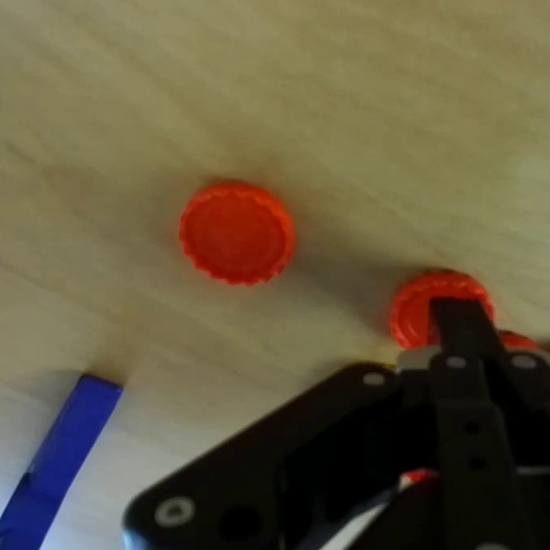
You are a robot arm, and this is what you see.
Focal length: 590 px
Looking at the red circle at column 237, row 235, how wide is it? 3.1 cm.
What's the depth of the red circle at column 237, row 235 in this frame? 16.2 cm.
